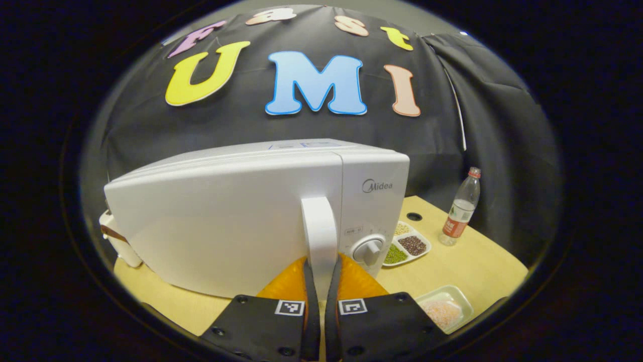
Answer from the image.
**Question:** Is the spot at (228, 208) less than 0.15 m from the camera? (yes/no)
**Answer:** yes

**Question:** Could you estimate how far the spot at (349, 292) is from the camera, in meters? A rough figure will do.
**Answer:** 0.08 m

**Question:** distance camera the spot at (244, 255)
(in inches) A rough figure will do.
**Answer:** 5 in

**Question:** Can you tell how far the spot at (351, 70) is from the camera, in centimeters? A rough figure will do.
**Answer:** 45 cm

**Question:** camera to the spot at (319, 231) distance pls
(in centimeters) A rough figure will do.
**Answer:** 11 cm

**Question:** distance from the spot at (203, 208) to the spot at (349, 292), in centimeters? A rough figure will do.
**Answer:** 13 cm

